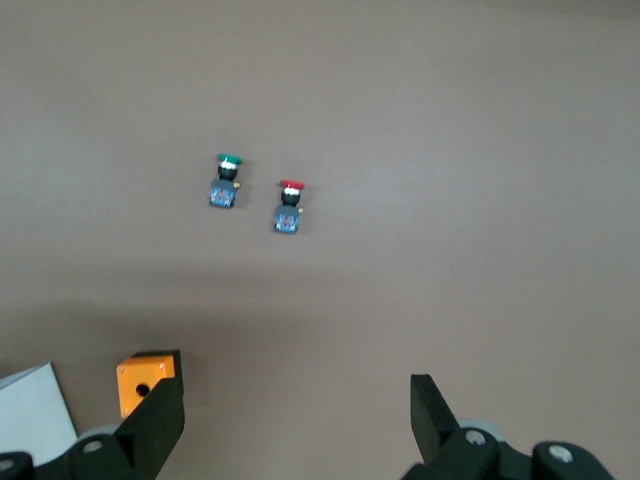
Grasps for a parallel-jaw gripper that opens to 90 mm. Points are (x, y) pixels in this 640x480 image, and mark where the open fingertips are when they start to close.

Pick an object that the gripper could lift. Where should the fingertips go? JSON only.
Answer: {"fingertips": [[273, 203], [307, 210]]}

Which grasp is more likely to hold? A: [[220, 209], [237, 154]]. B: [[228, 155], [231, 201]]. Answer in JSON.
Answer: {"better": "A", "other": "finger_hits_object"}

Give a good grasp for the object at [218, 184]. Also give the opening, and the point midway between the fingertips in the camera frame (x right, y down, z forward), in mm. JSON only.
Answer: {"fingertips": [[211, 177], [246, 186]], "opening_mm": 56, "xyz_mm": [-145, -93, 603]}

